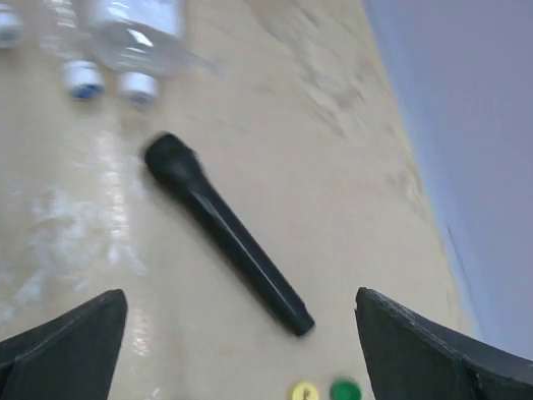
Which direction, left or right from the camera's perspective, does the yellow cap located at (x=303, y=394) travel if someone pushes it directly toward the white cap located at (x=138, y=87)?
left
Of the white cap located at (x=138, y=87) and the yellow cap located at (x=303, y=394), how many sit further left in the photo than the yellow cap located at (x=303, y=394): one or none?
one
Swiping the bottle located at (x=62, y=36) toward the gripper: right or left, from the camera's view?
right
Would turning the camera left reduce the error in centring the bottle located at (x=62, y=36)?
yes
